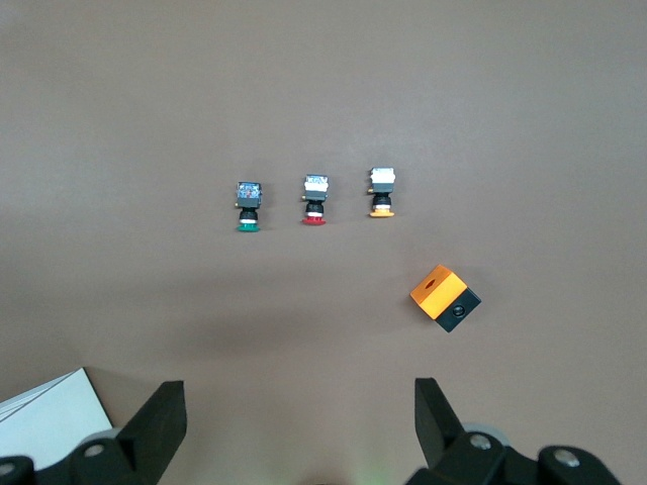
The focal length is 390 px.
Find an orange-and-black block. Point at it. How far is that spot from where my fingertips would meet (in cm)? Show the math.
Where the fingertips would meet: at (300, 386), depth ≈ 16.4 cm
Orange-and-black block: at (443, 295), depth ≈ 58.7 cm
Forward = object depth − fingertip depth = 58.7 − 16.4 = 42.3 cm
Right of the fingertips ≈ 18.7 cm
Down from the fingertips ≈ 1.8 cm
Straight-line distance = √(forward² + right² + down²) = √(42.3² + 18.7² + 1.8²) = 46.3 cm
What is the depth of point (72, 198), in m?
0.65
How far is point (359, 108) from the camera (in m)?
0.63
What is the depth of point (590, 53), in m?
0.61
